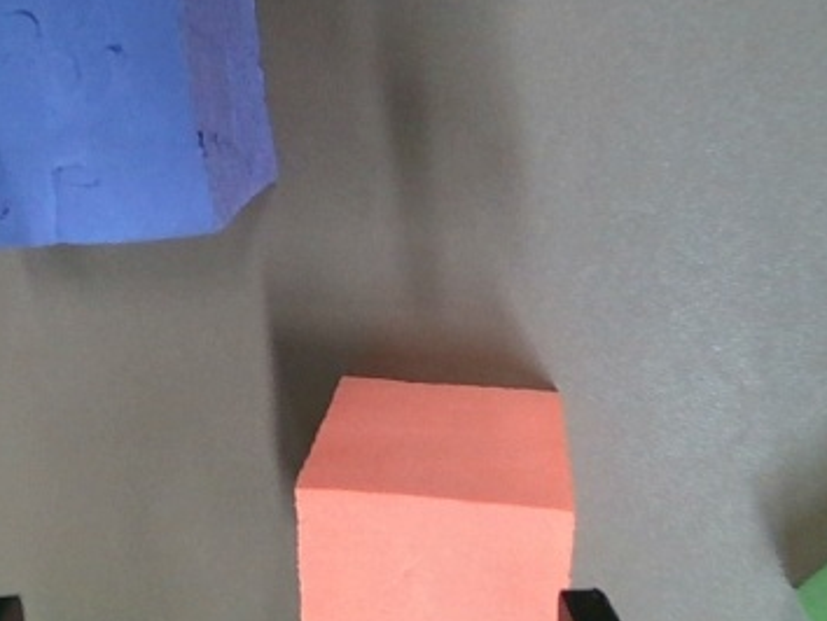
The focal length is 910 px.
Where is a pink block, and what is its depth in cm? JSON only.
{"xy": [433, 486], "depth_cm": 20.3}
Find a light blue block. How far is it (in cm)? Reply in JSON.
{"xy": [85, 78], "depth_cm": 17.9}
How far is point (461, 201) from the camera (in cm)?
23.7
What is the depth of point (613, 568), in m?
0.264
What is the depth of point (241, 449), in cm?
26.9
